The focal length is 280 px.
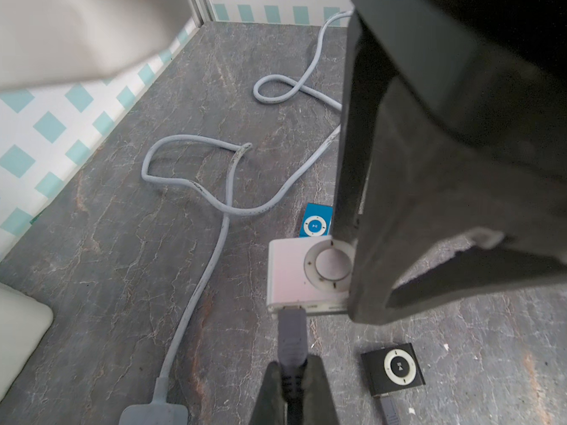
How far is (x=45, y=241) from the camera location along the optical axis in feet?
1.166

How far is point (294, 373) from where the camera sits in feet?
0.285

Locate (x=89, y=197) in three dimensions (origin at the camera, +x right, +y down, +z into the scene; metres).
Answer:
(-0.254, -0.019, 0.382)

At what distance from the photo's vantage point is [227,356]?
0.816 feet

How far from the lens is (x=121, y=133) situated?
438mm

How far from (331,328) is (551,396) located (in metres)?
0.158

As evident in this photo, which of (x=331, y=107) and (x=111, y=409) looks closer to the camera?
(x=111, y=409)

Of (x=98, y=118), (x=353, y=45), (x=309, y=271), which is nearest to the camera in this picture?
(x=353, y=45)

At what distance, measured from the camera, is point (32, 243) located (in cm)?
35.7

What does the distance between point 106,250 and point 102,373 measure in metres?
0.125

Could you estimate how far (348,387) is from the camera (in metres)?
0.220

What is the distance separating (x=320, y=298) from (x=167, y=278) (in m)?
0.242

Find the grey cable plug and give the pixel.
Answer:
[292, 328]

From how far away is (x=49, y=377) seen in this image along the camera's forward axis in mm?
269

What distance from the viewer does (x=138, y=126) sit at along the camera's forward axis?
0.440 metres

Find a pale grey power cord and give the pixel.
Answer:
[222,243]

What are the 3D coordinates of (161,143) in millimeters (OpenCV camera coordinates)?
(-160, -85, 382)

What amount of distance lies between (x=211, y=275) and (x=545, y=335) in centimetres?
28.8

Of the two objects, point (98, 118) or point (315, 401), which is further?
point (98, 118)
